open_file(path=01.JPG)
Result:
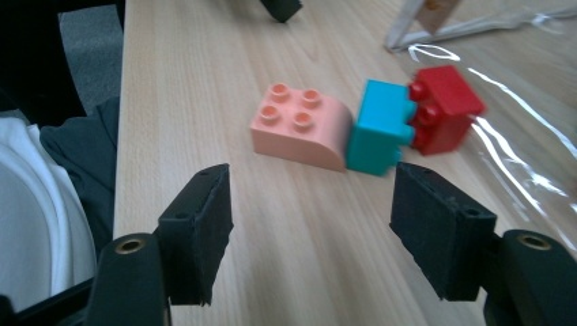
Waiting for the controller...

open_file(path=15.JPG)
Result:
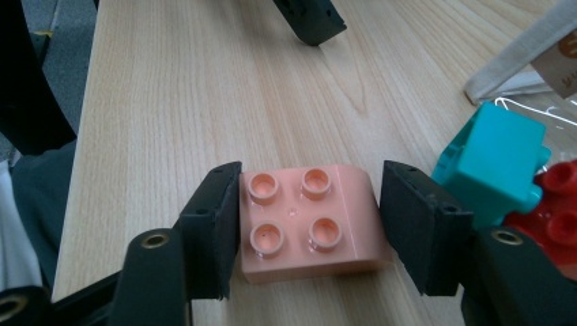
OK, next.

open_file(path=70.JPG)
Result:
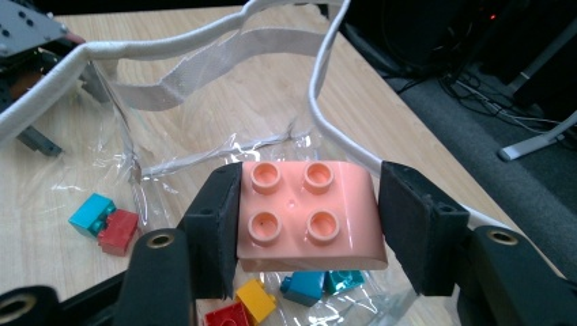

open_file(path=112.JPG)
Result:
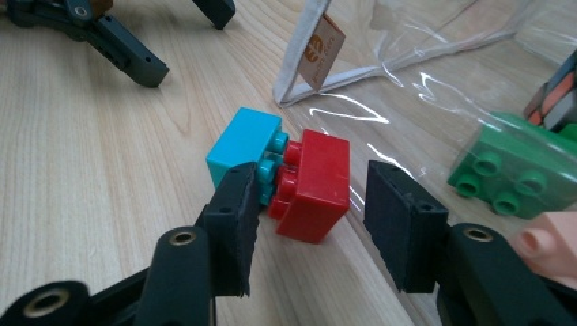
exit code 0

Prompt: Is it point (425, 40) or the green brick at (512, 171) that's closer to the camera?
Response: The green brick at (512, 171) is in front.

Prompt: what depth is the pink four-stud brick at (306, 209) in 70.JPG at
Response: 9.2 centimetres, roughly.

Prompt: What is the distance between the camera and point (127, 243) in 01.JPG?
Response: Approximately 6.4 centimetres.

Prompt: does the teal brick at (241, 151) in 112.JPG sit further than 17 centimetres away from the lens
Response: no

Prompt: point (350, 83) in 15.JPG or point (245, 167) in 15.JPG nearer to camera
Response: Point (245, 167) in 15.JPG is nearer the lens.

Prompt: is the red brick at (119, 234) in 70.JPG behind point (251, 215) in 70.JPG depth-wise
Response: yes

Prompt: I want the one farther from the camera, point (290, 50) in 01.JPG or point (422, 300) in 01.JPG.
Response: Point (290, 50) in 01.JPG, it's more distant.

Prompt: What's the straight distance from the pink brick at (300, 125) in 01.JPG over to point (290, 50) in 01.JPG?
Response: 9.3 centimetres or so.

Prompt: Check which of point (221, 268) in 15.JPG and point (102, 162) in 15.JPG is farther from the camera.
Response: Point (102, 162) in 15.JPG is the more distant one.

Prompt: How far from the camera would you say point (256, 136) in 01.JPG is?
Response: That's 14.4 centimetres.

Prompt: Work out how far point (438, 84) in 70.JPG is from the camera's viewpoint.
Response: 173.9 centimetres or so.

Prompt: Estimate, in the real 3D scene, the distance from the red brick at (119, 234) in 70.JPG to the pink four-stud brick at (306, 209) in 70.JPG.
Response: Just about 22.4 centimetres.

